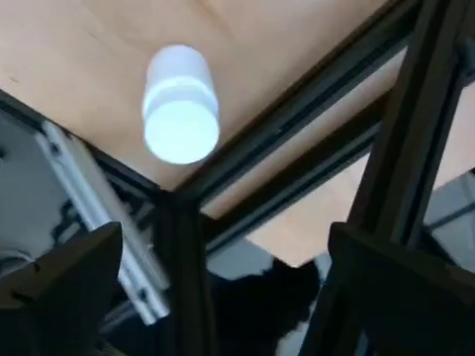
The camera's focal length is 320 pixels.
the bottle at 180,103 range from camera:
154 mm
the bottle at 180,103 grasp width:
41 mm
